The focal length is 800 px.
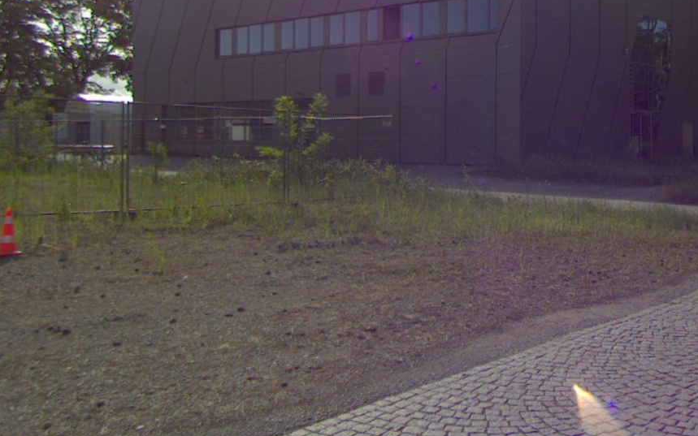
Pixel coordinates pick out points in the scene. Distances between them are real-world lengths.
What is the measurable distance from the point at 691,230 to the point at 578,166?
45.3 ft

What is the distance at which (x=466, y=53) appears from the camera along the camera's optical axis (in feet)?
110

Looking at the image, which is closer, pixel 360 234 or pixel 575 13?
pixel 360 234

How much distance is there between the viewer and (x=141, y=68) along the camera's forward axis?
5182 centimetres

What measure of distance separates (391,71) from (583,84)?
29.1ft

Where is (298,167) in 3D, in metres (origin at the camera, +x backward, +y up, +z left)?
(-20.47, 1.23, 1.23)

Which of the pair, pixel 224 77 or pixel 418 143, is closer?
pixel 418 143

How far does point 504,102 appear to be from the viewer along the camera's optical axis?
32125 mm

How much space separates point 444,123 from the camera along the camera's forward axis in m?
34.5

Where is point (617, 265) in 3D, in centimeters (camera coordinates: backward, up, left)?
(-899, -53, -309)

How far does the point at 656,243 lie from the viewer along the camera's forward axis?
10.9 meters

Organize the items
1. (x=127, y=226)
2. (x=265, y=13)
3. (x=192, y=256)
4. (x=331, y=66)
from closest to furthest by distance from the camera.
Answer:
(x=192, y=256), (x=127, y=226), (x=331, y=66), (x=265, y=13)

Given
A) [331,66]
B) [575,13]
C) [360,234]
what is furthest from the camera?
[331,66]

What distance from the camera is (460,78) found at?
33.6 meters

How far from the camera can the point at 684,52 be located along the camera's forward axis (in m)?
43.3

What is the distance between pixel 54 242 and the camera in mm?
10290

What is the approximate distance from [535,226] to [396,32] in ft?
82.6

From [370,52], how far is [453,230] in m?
26.7

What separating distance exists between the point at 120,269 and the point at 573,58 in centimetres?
2973

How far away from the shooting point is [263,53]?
43.2 metres

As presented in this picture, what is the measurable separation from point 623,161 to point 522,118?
749 centimetres

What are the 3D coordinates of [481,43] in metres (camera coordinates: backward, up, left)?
(-32.75, 7.03, -5.55)

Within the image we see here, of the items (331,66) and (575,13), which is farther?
(331,66)
